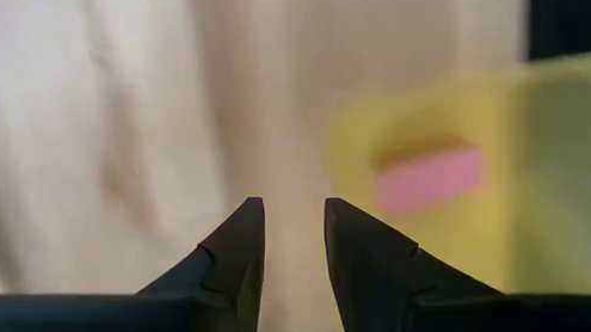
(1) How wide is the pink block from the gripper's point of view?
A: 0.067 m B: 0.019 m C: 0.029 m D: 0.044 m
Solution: C
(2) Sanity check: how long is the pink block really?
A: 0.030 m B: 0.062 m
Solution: B
